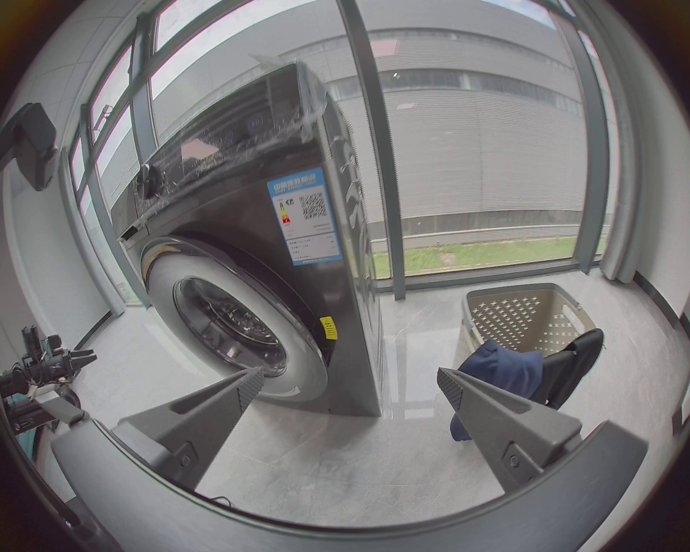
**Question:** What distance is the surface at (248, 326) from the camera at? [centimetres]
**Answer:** 47.4 cm.

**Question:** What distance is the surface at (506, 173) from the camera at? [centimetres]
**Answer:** 72.5 cm.

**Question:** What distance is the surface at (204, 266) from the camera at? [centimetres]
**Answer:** 21.5 cm.

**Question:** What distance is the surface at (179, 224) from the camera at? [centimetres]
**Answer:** 22.8 cm.

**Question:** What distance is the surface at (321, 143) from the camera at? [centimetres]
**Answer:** 16.7 cm.

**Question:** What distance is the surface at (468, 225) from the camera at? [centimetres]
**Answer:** 91.5 cm.

